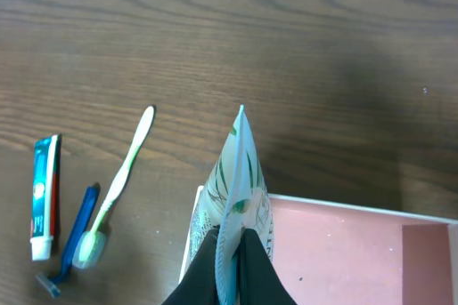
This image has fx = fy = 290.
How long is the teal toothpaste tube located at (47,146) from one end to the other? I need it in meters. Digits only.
0.145
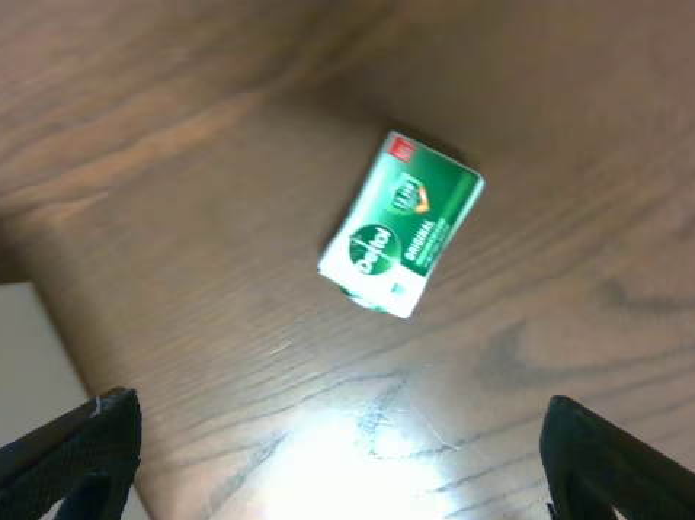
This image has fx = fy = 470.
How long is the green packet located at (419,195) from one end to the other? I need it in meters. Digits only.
0.090
